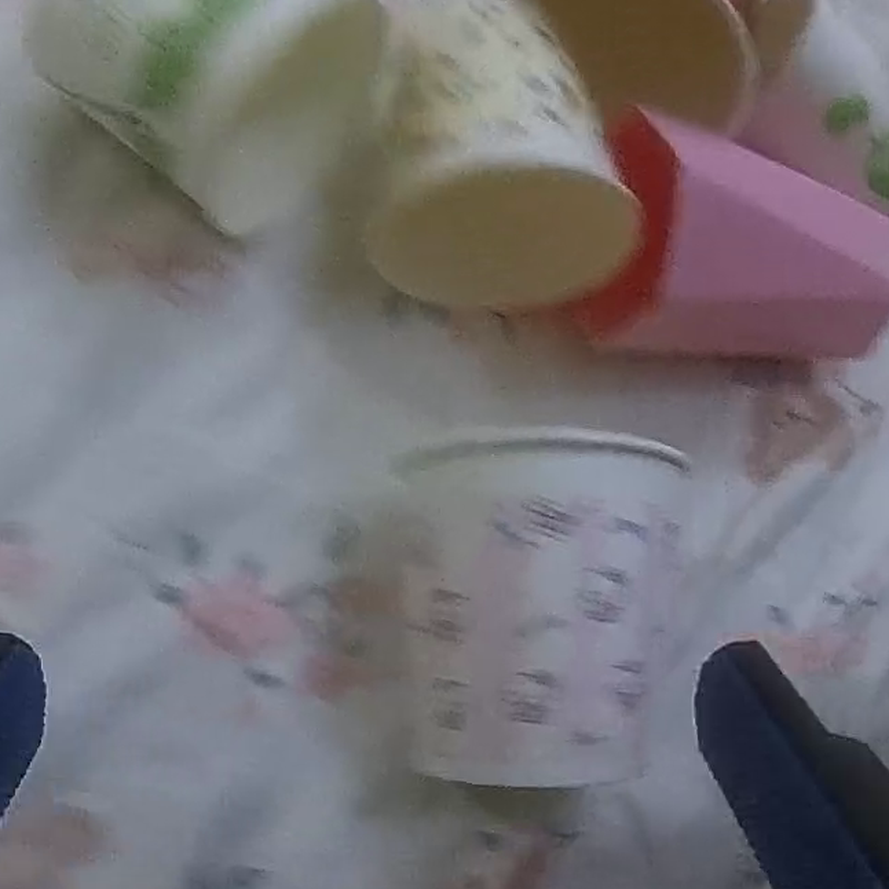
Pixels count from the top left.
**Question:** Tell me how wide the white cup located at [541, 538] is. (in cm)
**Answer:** My estimate is 6 cm.

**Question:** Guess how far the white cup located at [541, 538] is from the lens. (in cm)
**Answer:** Looks like 16 cm.

